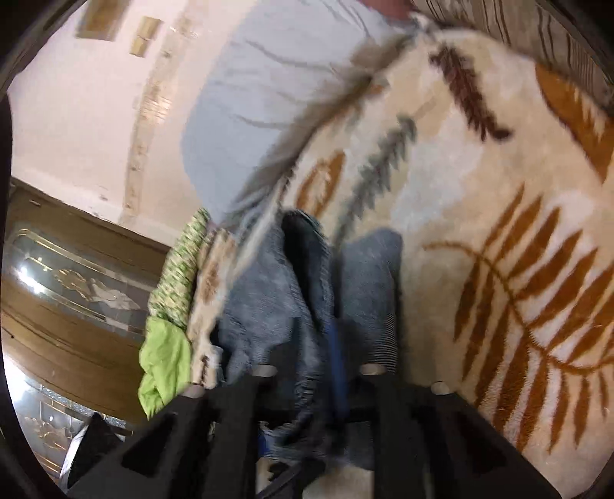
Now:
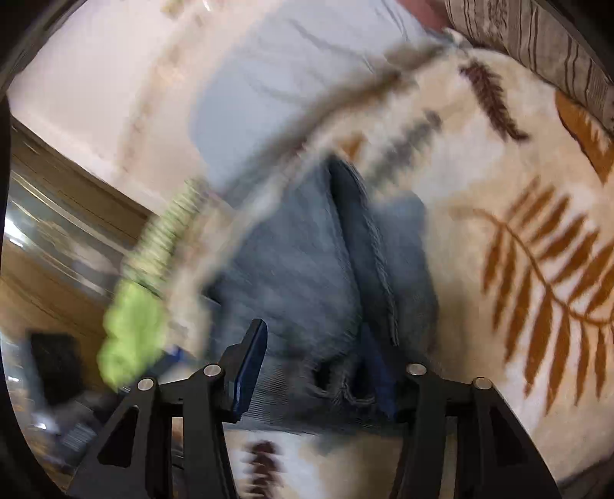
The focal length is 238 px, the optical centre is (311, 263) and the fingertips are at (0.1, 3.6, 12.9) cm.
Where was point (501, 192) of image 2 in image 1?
[480, 211]
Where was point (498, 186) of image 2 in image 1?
[477, 204]
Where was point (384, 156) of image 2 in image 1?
[362, 176]
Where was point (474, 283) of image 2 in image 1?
[446, 329]
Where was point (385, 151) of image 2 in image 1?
[363, 170]
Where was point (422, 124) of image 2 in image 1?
[396, 132]
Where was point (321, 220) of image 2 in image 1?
[281, 282]
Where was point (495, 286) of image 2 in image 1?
[469, 331]
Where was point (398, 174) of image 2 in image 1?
[377, 198]
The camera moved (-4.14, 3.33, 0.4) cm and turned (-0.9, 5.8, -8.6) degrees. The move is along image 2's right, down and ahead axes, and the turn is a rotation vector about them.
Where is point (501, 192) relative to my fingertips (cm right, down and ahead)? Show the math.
In image 1: (480, 211)
Lens distortion: too large to triangulate
Estimated depth ≈ 12.8 cm
Right of the camera ≈ 14.1 cm
Down from the camera ≈ -5.3 cm
Offset = (right, down, depth) − fingertips = (14.1, -5.3, 12.8) − (0.1, 3.6, 12.9) = (14.0, -8.9, -0.1) cm
Between the fingers? no
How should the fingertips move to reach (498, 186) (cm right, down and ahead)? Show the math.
In image 1: (477, 204)
Lens distortion: too large to triangulate
Estimated depth ≈ 13.1 cm
Right of the camera ≈ 14.2 cm
Down from the camera ≈ -5.8 cm
Offset = (right, down, depth) − fingertips = (14.2, -5.8, 13.1) − (0.1, 3.6, 12.9) = (14.1, -9.4, 0.2) cm
Between the fingers? no
